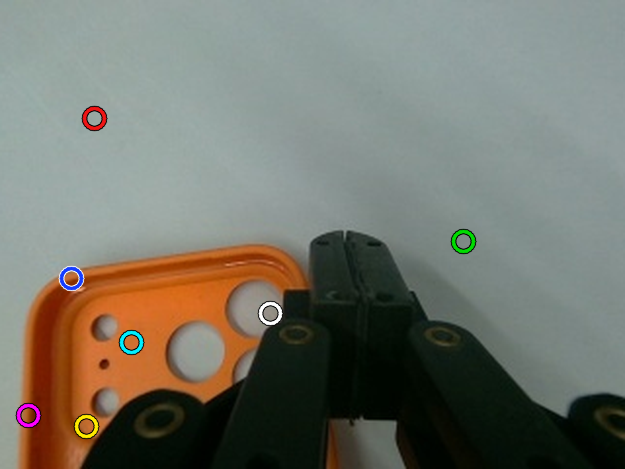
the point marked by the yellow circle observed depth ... 12 cm
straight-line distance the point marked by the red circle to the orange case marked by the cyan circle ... 8 cm
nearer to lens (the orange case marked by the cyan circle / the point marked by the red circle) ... The orange case marked by the cyan circle
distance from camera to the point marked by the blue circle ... 12 cm
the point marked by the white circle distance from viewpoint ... 13 cm
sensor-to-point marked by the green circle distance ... 13 cm
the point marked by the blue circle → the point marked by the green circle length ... 12 cm
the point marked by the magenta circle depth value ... 11 cm
